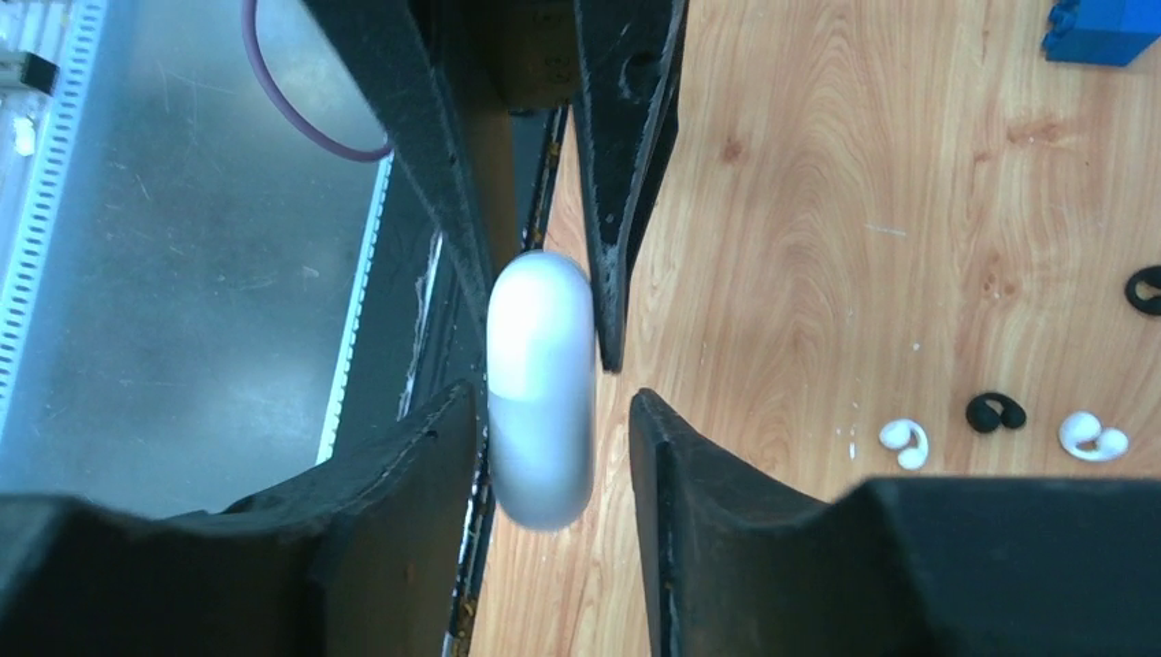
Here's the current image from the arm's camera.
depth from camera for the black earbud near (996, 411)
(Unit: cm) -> 31.4 cm
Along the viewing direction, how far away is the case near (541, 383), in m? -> 0.132 m
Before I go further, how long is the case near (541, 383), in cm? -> 6.6 cm
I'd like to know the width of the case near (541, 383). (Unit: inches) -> 1.0 in
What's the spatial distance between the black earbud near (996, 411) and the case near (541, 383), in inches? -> 11.8 in
